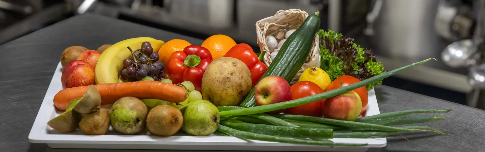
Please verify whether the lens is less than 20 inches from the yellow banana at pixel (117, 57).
No.
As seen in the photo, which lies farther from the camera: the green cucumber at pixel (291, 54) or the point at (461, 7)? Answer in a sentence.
Looking at the green cucumber at pixel (291, 54) and the point at (461, 7), the one further back is the point at (461, 7).
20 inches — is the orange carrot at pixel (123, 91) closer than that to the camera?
No.
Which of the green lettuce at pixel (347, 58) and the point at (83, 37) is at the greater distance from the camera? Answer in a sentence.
Out of the green lettuce at pixel (347, 58) and the point at (83, 37), the one further from the camera is the point at (83, 37).
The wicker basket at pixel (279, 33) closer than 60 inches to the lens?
Yes.
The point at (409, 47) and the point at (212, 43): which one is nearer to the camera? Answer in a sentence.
Of the point at (212, 43) and the point at (409, 47), the one nearer the lens is the point at (212, 43).
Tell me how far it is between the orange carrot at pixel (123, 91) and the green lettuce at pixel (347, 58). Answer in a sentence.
The vector from the orange carrot at pixel (123, 91) to the green lettuce at pixel (347, 58) has a length of 16.5 inches.
